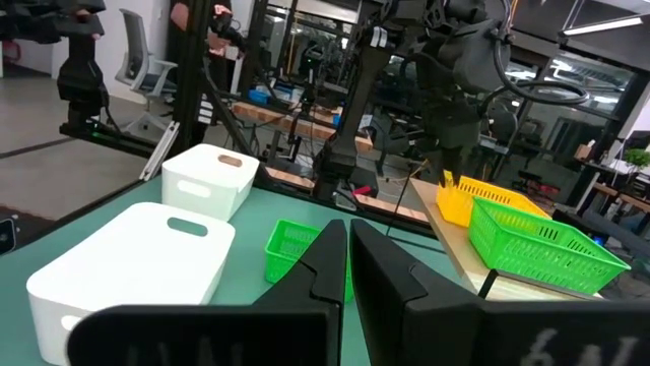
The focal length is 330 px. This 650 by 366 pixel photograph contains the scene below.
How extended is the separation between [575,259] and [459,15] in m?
0.32

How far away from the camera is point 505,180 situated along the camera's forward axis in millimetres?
4285

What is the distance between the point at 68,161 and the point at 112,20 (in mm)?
1739

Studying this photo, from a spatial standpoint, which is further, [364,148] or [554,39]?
[554,39]

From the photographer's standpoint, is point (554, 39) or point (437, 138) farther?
point (554, 39)

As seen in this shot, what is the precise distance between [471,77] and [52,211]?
229.3cm

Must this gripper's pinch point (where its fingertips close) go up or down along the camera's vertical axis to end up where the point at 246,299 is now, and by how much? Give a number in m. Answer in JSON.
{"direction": "down", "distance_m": 0.137}

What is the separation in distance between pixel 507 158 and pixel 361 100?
422.5 cm

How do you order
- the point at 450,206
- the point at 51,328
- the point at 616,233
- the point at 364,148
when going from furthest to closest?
1. the point at 616,233
2. the point at 364,148
3. the point at 450,206
4. the point at 51,328

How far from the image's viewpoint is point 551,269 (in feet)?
1.23

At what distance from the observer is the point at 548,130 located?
4.06m

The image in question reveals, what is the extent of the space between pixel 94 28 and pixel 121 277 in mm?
559

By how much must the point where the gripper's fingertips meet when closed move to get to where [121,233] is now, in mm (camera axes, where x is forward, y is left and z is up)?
(275, 245, -41)

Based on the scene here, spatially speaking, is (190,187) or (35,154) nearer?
(190,187)

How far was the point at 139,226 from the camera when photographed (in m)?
0.42

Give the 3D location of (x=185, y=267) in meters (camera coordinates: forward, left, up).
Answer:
(0.451, 0.187, -0.117)

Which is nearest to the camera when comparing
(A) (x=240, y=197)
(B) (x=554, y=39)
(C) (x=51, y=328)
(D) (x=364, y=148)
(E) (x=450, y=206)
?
(C) (x=51, y=328)

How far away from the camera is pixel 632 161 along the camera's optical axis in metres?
3.07

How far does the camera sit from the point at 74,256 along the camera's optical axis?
12.50 inches

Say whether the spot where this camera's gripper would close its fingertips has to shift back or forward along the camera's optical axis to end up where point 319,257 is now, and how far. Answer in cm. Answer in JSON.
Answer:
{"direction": "back", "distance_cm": 3.1}

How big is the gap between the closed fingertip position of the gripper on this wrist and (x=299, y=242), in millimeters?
467

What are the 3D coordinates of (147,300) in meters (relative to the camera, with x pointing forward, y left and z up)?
(0.391, 0.207, -0.140)

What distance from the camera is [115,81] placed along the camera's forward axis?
3.56m

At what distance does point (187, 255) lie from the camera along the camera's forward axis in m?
0.45

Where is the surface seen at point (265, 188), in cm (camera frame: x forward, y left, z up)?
(79.4, 13.6, -1.5)

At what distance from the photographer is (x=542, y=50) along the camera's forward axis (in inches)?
160.45

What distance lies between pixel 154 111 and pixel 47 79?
1.83m
